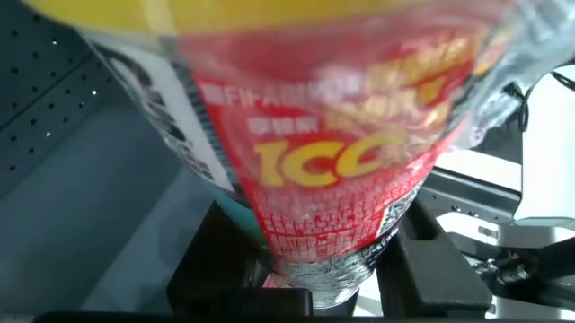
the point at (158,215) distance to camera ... 11.7 in
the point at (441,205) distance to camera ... 17.5 in
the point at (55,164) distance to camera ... 12.9 in
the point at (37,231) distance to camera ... 11.4 in
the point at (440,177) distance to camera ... 17.8 in
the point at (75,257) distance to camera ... 10.8 in
